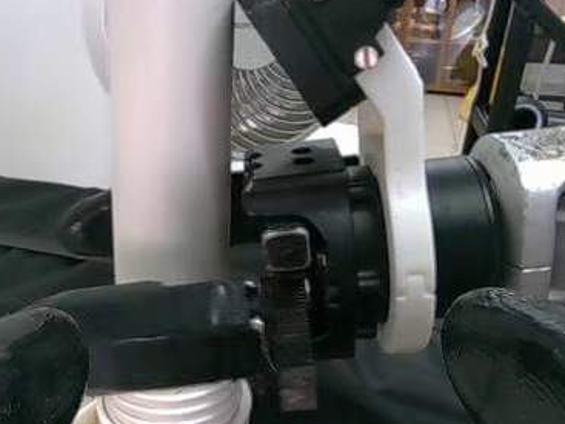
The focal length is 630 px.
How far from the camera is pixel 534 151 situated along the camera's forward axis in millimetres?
170

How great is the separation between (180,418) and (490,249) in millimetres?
110

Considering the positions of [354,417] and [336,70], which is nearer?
[336,70]

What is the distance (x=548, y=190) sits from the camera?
16.2 centimetres

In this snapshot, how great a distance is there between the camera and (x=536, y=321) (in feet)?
0.28

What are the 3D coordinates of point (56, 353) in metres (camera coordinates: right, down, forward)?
(-0.032, 0.020, 0.085)

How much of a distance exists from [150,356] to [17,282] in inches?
8.89

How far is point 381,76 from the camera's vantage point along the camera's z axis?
15.1cm

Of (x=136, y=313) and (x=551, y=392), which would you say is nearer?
(x=551, y=392)

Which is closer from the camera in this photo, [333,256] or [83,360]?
[83,360]

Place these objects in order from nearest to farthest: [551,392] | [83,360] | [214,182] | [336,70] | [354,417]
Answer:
[551,392] → [83,360] → [336,70] → [214,182] → [354,417]

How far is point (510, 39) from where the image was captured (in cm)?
87.1

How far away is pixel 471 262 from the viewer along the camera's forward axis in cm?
17.3

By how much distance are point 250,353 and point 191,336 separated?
17mm

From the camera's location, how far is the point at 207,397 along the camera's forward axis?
0.669ft

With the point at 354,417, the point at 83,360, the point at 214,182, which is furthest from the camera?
the point at 354,417

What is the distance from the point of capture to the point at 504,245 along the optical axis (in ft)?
0.57

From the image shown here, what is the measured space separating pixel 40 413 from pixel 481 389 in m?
0.06

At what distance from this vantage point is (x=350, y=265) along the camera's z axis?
166 mm

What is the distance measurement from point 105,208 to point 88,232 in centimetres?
1.4

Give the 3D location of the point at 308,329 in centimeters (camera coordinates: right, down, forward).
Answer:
(0.6, 2.9, 15.7)

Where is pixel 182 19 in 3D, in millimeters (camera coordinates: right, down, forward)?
(-28, -54, 178)
